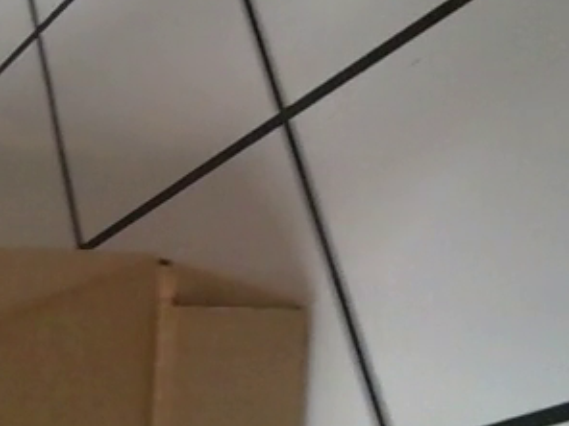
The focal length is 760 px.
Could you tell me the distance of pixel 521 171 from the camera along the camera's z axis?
0.592ft

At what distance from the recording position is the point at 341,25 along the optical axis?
0.216 m

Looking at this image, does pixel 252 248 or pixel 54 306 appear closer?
pixel 54 306

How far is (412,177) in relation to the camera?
0.197 m

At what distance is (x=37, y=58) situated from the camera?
0.308m

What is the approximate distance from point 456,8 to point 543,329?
0.267ft

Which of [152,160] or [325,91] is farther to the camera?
[152,160]

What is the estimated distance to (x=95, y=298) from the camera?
0.156 metres

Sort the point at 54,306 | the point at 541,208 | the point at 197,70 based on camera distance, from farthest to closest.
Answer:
the point at 197,70
the point at 541,208
the point at 54,306

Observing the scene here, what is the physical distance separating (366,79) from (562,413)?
97 mm

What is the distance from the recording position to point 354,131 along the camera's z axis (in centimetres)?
20.9

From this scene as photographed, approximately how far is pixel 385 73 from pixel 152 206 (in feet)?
0.304

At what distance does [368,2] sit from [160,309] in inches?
4.06

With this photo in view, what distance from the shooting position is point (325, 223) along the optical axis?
21.1cm

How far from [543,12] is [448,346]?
80mm

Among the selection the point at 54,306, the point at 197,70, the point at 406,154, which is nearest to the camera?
the point at 54,306

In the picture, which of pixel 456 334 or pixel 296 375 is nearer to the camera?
pixel 456 334

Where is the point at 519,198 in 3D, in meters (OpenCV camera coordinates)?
(0.053, -0.003, 0.180)

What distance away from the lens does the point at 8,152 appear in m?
0.313

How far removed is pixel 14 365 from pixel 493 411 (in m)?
0.107

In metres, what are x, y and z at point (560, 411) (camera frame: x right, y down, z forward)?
(0.059, 0.043, 0.169)

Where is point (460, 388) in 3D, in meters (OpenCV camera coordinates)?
(0.041, 0.042, 0.182)

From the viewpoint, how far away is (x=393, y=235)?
198 millimetres
